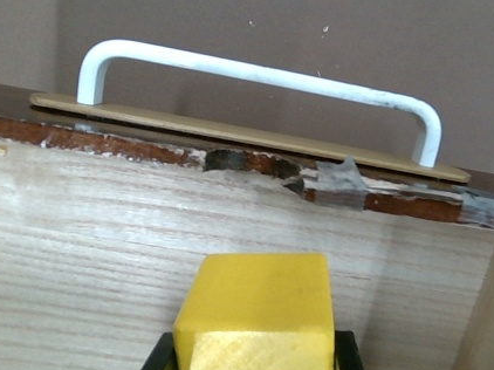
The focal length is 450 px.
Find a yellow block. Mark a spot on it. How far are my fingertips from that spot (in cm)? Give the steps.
Where the fingertips would meet: pixel (257, 353), depth ≈ 16.4 cm
Yellow block: pixel (254, 323), depth ≈ 14.0 cm
Forward = object depth − fingertip depth = 14.0 − 16.4 = -2.4 cm
Right of the fingertips ≈ 0.1 cm
Down from the fingertips ≈ -1.8 cm
Total distance = √(forward² + right² + down²) = √((-2.4)² + 0.1² + (-1.8)²) = 3.0 cm
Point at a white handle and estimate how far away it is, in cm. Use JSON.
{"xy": [98, 57], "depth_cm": 19.1}
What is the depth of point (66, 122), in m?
0.171
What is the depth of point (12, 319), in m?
0.256
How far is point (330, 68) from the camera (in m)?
0.343
